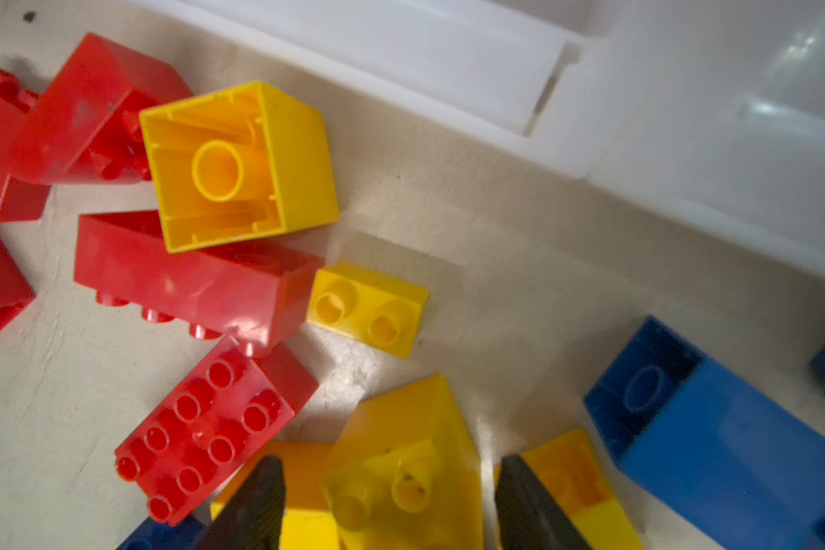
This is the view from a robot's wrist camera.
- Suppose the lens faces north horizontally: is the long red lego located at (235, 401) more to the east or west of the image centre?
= west
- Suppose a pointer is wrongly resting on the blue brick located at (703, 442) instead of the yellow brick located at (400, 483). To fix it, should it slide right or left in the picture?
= left
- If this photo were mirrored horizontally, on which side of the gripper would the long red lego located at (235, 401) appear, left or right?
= right
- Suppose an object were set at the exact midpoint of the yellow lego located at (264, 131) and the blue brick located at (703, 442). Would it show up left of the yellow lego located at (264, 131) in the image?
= no
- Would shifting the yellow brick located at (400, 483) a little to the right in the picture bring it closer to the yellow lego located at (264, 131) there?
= no
